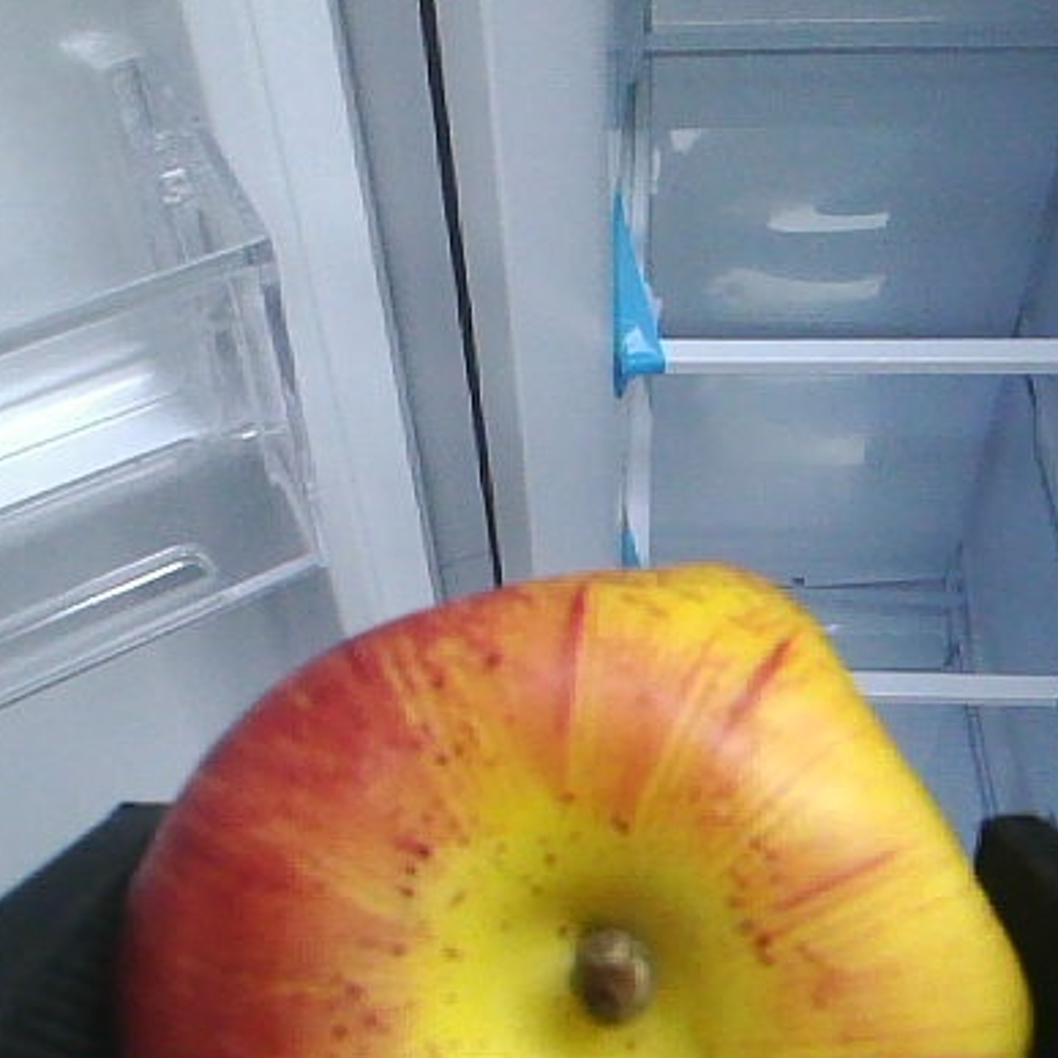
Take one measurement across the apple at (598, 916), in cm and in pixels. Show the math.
Physical size ~ 6.1 cm
Edges: (129, 916), (991, 916)
Size in the image = 991 - 129 = 862 px
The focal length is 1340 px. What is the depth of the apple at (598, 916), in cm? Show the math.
Depth = focal length * physical size / size in the image = 1340 * 6.1 / 862 = 9.5 cm
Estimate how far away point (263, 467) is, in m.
0.32
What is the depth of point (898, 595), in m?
1.20
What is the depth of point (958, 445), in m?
1.08
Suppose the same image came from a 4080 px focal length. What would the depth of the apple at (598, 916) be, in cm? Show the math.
Depth = focal length * physical size / size in the image = 4080 * 6.1 / 862 = 28.9 cm
